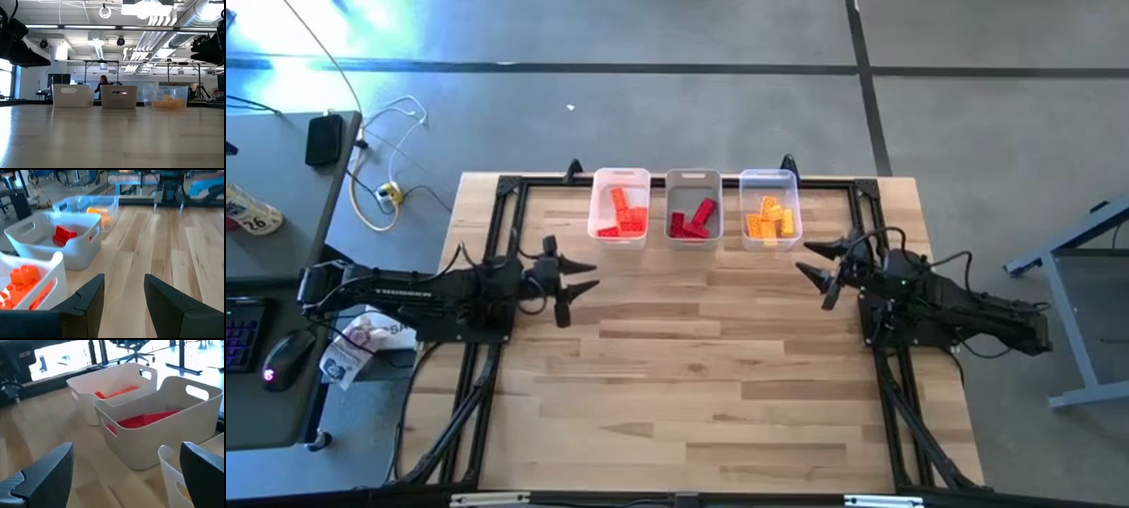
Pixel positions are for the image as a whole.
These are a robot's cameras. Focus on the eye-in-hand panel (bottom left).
Say which is more distant from the camera: the point at column 10, row 378 or the point at column 33, row 504.

the point at column 10, row 378

whats closer to the camera the point at column 186, row 467 or the point at column 157, row 467

the point at column 186, row 467

depth of the point at column 42, row 441

18.9 inches

i need the depth for the point at column 166, row 367

136.6 inches

